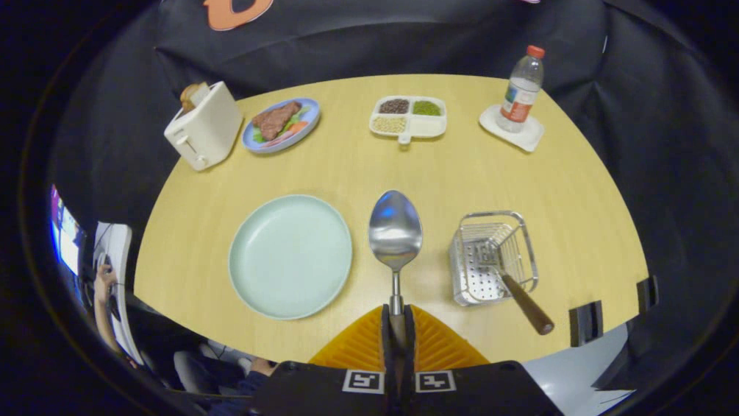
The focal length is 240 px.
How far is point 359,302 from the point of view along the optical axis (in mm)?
285

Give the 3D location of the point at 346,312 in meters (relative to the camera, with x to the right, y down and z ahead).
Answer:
(-0.034, 0.154, 0.279)

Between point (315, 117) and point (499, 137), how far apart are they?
1.316 feet

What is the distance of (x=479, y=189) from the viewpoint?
360mm

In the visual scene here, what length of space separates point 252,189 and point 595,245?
0.643 meters

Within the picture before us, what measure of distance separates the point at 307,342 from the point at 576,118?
1.233 m

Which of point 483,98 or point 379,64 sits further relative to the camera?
point 379,64

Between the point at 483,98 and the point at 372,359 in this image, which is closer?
the point at 372,359

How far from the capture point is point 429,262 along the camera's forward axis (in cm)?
30.5

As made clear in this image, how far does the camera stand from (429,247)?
0.317 metres

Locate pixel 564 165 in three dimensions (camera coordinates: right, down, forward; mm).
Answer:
(392, -102, 355)

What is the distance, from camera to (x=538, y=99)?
0.489 m

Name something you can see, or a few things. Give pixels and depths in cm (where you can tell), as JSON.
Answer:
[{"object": "fork", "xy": [513, 287], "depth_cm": 18.3}, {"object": "white coaster", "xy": [512, 129], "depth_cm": 40.5}, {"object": "sleeve", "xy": [254, 377]}, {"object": "spoon", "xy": [395, 232]}, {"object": "water bottle", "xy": [521, 89]}, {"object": "table", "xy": [442, 171], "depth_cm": 39.3}]

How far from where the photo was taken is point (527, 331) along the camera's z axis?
0.220 m

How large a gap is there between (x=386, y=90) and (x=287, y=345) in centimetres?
68.3

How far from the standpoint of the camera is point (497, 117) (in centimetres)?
43.0

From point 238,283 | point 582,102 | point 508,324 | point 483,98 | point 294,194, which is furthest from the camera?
point 582,102

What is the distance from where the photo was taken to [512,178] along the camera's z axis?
14.19 inches
